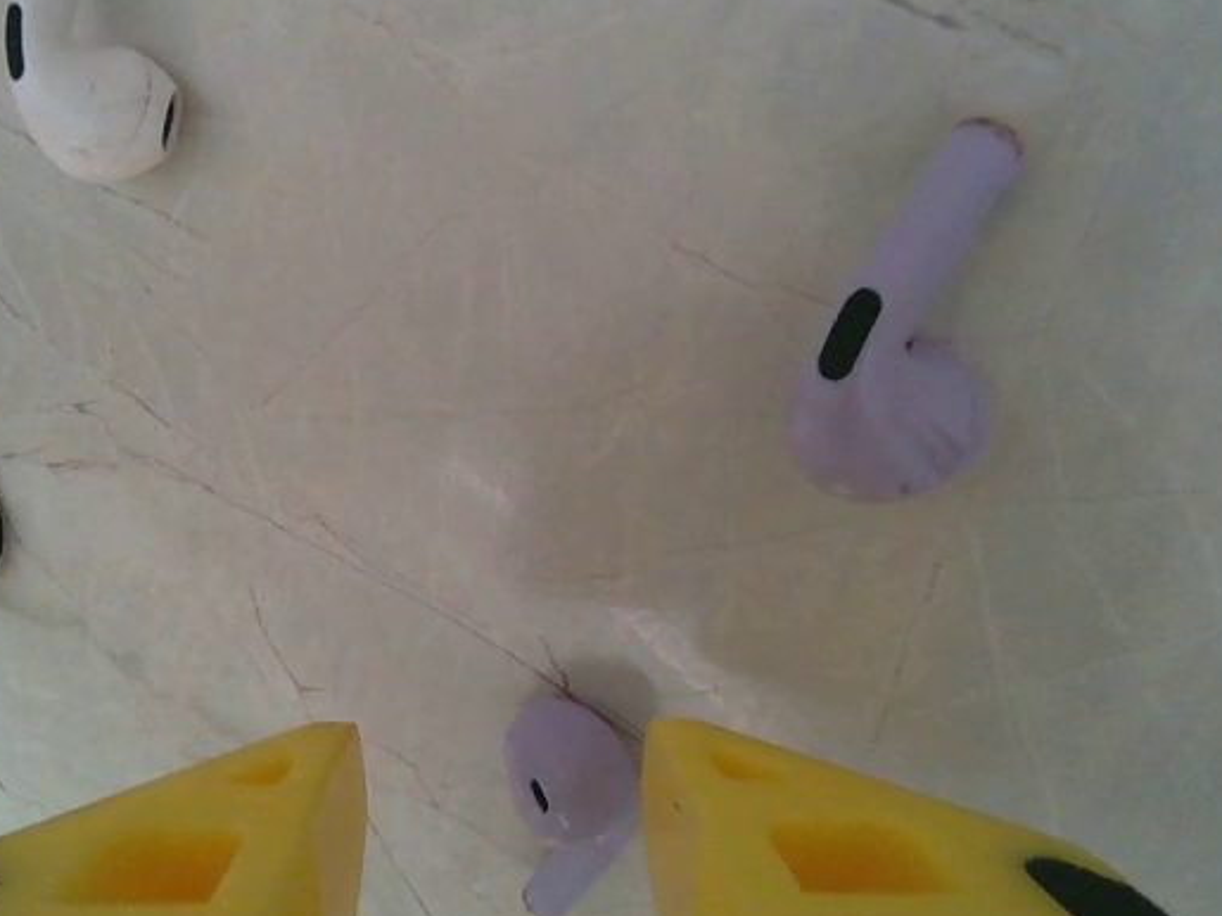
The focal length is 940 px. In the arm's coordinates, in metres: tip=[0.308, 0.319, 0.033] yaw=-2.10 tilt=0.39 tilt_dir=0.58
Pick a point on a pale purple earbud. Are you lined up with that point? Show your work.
Pale purple earbud: pixel (573, 772)
Where the gripper would land: (559, 667)
Gap right in the image ≈ 0.003 m
Gap up in the image ≈ -0.010 m
Image right, in the arm's axes = (cos(yaw), sin(yaw)) = (cos(-2.10), sin(-2.10)) = (-0.505, -0.863)
Image up, in the arm's axes = (-sin(yaw), cos(yaw)) = (0.863, -0.505)
Move = gap right × image right + gap up × image up = 0.003 × (-0.505, -0.863) + (-0.010) × (0.863, -0.505) = (-0.010, 0.002) m
New position = tip + move = (0.308, 0.319) + (-0.010, 0.002) = (0.298, 0.321) m
Distance to move = √((-0.010)² + 0.002²) = 0.010 m
Lined up (within 0.02 m)? 0.010 < 0.02, so yes
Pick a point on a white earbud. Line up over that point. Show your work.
White earbud: pixel (98, 107)
Where the gripper would land: (559, 667)
Gap right in the image ≈ -0.049 m
Gap up in the image ≈ 0.064 m
Image right, in the arm's axes = (cos(yaw), sin(yaw)) = (cos(-2.10), sin(-2.10)) = (-0.505, -0.863)
Image up, in the arm's axes = (-sin(yaw), cos(yaw)) = (0.863, -0.505)
Move = gap right × image right + gap up × image up = -0.049 × (-0.505, -0.863) + 0.064 × (0.863, -0.505) = (0.080, 0.010) m
New position = tip + move = (0.308, 0.319) + (0.080, 0.010) = (0.388, 0.329) m
Distance to move = √(0.080² + 0.010²) = 0.081 m
Already lined up (within 0.02 m)? 0.081 ≥ 0.02, so no
